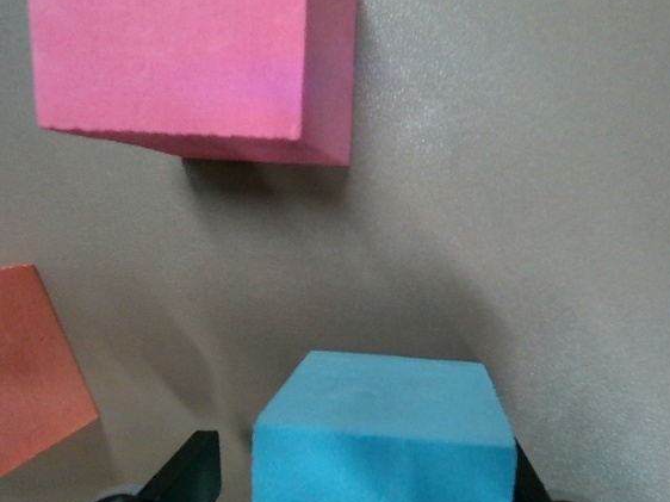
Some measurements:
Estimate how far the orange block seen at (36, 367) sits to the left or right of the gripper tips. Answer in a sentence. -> The left/right displacement of the orange block seen at (36, 367) relative to the tool tip is 10.9 cm left.
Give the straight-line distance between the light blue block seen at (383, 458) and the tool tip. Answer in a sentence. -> The gap from the gripper tips to the light blue block seen at (383, 458) is around 6.3 cm.
